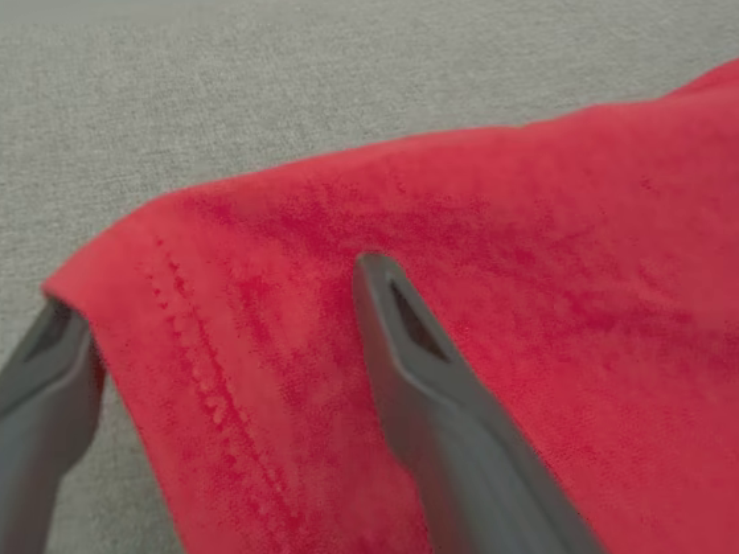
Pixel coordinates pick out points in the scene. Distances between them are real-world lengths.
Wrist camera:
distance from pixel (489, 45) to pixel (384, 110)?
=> Approximately 64 millimetres
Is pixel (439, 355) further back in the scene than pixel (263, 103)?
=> No
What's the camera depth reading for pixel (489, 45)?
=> Approximately 255 millimetres
